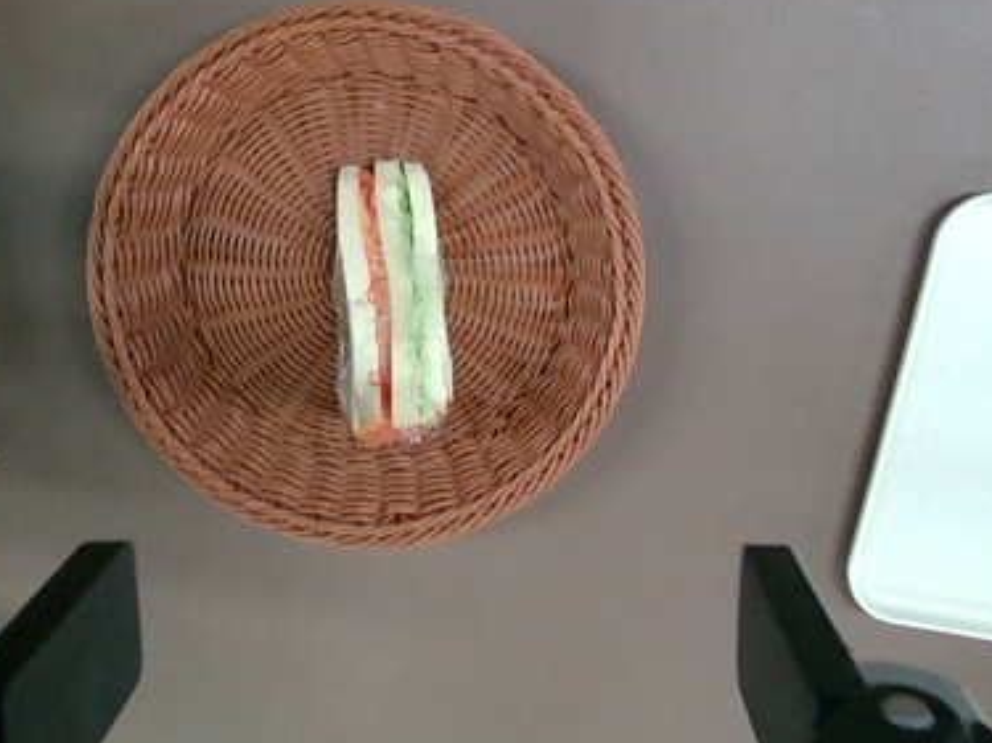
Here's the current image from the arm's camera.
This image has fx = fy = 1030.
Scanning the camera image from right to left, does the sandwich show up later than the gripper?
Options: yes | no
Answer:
yes
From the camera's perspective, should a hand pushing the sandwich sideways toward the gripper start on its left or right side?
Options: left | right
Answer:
left
